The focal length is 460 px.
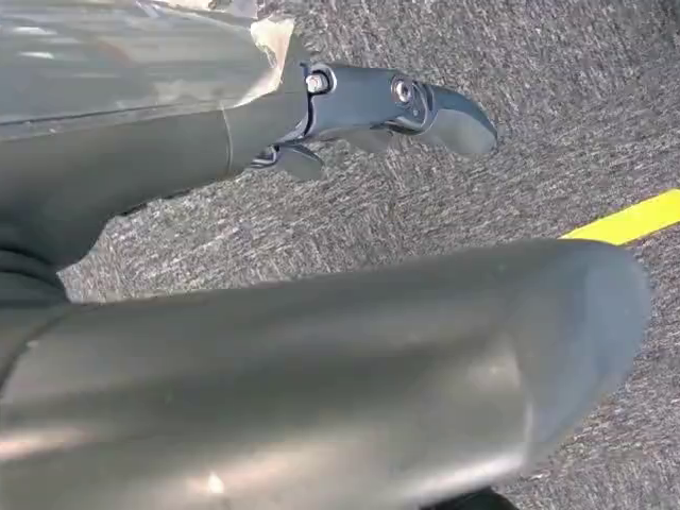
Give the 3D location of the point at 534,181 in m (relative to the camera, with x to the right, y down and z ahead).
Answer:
(0.223, -0.084, 0.500)

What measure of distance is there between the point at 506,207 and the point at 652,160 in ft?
0.541

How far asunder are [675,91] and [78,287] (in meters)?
0.787

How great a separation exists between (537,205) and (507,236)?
0.159ft

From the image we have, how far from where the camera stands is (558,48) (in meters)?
0.480

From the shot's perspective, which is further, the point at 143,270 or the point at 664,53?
the point at 143,270

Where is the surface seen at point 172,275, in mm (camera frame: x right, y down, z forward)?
(-222, 28, 633)

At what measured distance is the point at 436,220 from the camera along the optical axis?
21.04 inches

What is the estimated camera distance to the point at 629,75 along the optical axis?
1.521 ft

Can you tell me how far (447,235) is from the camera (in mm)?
533

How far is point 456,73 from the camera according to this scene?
51.0 cm

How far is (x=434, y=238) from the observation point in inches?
21.17

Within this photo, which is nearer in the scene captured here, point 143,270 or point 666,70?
point 666,70

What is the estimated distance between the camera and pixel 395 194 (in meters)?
0.544

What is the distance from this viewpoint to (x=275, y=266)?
1.951 ft

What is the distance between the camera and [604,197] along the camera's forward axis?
1.582 feet

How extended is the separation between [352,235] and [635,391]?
0.381m

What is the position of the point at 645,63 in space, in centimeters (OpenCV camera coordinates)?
(33.0, -20.8, 45.8)

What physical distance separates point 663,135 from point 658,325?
212 millimetres

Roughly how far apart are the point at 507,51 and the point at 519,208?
177 mm
